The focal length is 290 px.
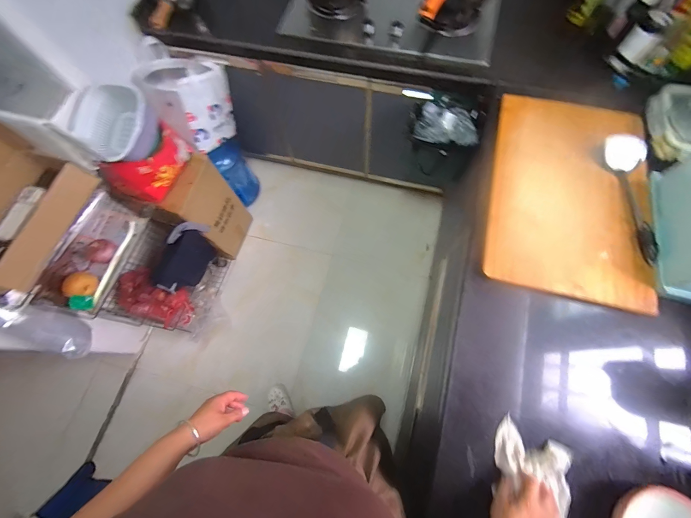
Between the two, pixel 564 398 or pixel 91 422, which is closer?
pixel 91 422

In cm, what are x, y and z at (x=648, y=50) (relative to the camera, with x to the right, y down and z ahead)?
(80.1, -55.1, 76.8)

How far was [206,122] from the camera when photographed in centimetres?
108.9

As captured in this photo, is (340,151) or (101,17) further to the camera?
(340,151)

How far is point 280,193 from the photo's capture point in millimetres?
1643

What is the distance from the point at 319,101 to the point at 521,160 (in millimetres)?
908

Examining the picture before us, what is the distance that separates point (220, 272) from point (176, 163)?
567mm

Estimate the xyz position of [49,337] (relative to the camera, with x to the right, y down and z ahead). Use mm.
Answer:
(-847, 225, 832)

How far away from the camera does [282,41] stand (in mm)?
1042

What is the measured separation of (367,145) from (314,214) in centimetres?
55.8

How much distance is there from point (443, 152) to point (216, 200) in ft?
2.95

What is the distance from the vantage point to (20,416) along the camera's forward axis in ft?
3.80

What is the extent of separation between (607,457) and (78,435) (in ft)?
5.79

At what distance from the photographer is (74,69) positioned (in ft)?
3.07

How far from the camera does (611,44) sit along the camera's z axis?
0.82 metres

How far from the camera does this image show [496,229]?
69.9 cm

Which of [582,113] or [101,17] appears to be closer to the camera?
[582,113]

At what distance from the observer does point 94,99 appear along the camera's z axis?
879 millimetres

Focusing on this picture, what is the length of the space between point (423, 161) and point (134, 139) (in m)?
0.92

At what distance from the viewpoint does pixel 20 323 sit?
0.75 m

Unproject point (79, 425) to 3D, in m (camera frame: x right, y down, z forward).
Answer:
(-1.108, 0.693, 1.211)

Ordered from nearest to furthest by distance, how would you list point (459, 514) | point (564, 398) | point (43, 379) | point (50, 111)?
point (459, 514)
point (50, 111)
point (43, 379)
point (564, 398)

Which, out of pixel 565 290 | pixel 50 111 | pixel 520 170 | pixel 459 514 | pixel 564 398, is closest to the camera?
pixel 459 514
